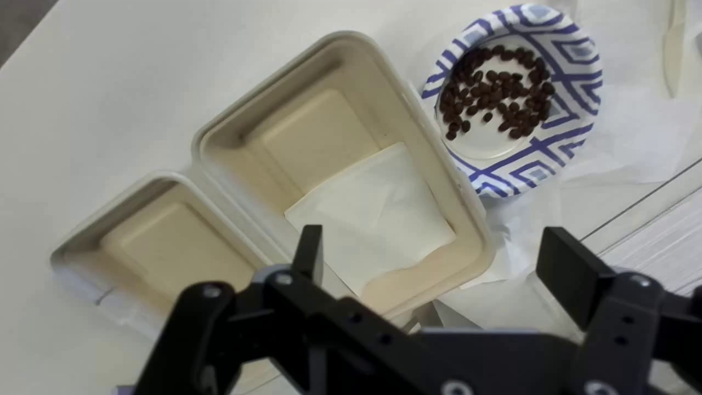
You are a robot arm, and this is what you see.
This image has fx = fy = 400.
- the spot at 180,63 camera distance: 29.6cm.
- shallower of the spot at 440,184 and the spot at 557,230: The spot at 557,230.
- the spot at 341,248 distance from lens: 37.8cm.
